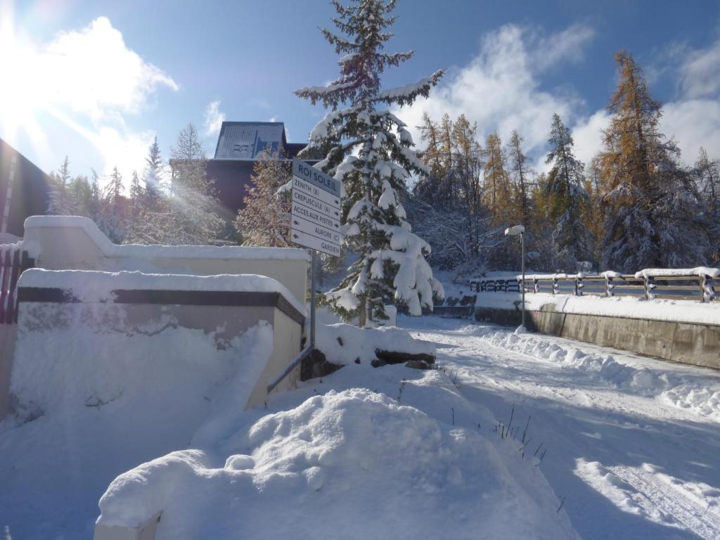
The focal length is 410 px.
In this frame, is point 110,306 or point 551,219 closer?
point 110,306

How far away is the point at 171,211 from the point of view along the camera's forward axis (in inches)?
1044

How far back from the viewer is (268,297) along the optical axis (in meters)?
4.67

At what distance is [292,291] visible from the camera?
26.6ft

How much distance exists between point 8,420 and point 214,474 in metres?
3.40

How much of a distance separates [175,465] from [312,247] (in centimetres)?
331

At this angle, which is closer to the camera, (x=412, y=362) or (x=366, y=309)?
(x=412, y=362)

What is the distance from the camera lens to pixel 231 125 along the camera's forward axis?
45.4m

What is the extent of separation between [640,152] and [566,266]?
15276 millimetres

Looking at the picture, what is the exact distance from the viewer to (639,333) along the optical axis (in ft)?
45.1

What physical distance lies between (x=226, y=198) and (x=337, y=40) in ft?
98.4

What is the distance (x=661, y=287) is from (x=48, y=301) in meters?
16.3

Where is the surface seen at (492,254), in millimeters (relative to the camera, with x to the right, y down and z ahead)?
(12660, -1444, 39406)

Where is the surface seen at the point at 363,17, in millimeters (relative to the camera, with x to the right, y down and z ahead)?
(139, -9104, 14859)

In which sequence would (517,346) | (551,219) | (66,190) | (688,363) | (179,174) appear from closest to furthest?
(688,363) < (517,346) < (179,174) < (551,219) < (66,190)

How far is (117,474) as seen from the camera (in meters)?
3.47

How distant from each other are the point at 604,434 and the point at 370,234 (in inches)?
364

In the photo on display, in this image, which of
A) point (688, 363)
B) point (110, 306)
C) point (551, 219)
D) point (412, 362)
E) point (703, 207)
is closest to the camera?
point (110, 306)

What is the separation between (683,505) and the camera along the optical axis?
3.55 m

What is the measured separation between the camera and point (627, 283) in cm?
1816

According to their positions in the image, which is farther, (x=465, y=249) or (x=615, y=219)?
(x=465, y=249)

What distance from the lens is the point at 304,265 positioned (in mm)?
8312

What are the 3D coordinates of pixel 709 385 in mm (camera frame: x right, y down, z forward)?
(7008, 2322, 8281)
